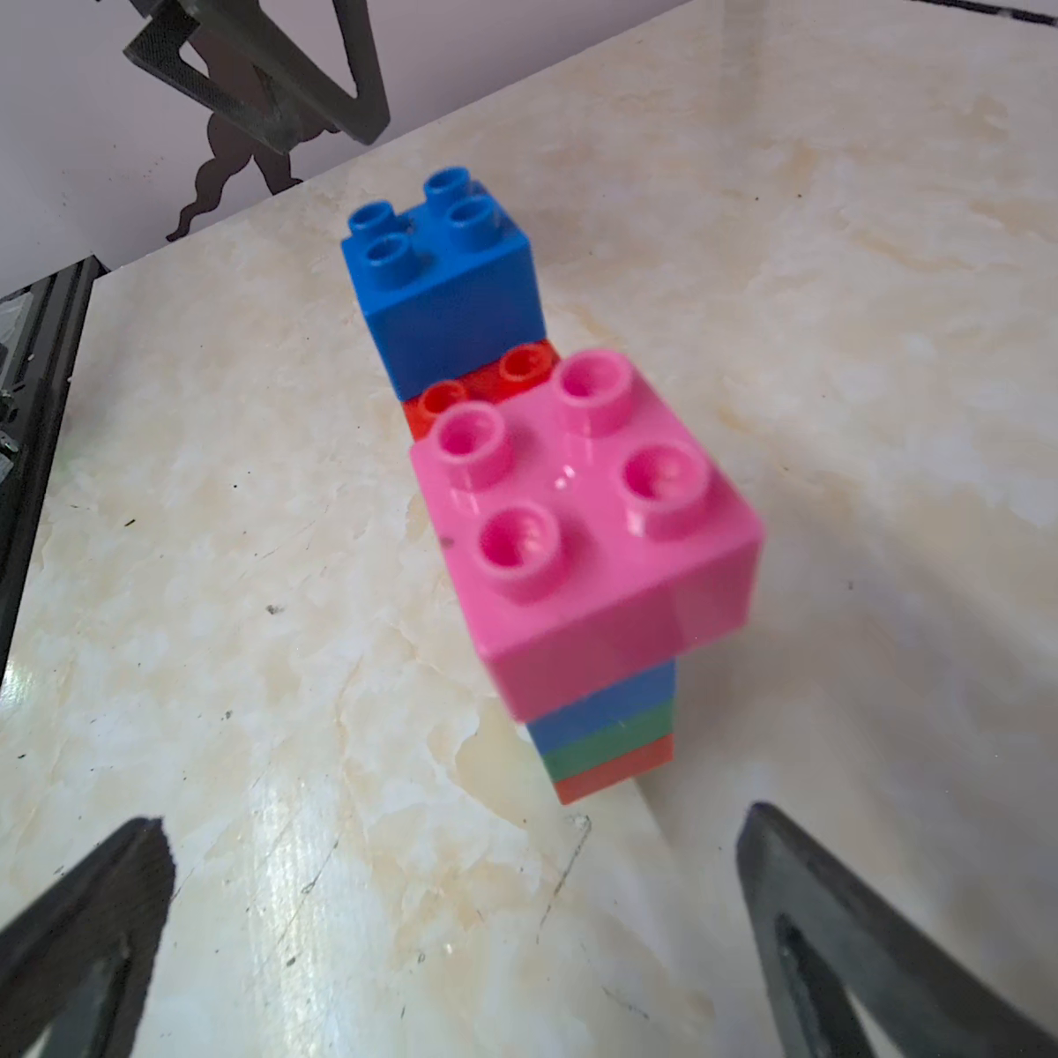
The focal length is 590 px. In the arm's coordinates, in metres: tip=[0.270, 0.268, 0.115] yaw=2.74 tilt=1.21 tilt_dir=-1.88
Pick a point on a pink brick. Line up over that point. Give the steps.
Pink brick: pixel (587, 532)
Where the gripper would land: (539, 955)
Error right in the picture ≈ 0.026 m
Error up in the picture ≈ 0.014 m
Picture right, in the arm's axes = (cos(yaw), sin(yaw)) = (cos(2.74), sin(2.74)) = (-0.920, 0.391)
Picture up, in the arm's axes = (-sin(yaw), cos(yaw)) = (-0.391, -0.920)
Move = error right × picture right + error up × picture up = 0.026 × (-0.920, 0.391) + 0.014 × (-0.391, -0.920) = (-0.029, -0.003) m
Target = tip + move = (0.270, 0.268) + (-0.029, -0.003) = (0.241, 0.265) m
Length of the move = √((-0.029)² + (-0.003)²) = 0.029 m
Lined up before moving (within 0.02 m)? 0.029 ≥ 0.02, so no
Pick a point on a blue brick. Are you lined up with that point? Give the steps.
Blue brick: pixel (442, 273)
Where the gripper would land: (539, 955)
Error right in the picture ≈ 0.010 m (measured parallel to the ground, though from here the point appears left of the landing spot)
Error up in the picture ≈ 0.071 m
Picture right, in the arm's axes = (cos(yaw), sin(yaw)) = (cos(2.74), sin(2.74)) = (-0.920, 0.391)
Picture up, in the arm's axes = (-sin(yaw), cos(yaw)) = (-0.391, -0.920)
Move = error right × picture right + error up × picture up = 0.010 × (-0.920, 0.391) + 0.071 × (-0.391, -0.920) = (-0.037, -0.061) m
Target = tip + move = (0.270, 0.268) + (-0.037, -0.061) = (0.233, 0.207) m
Length of the move = √((-0.037)² + (-0.061)²) = 0.071 m
Lined up (within 0.02 m)? 0.071 ≥ 0.02, so no
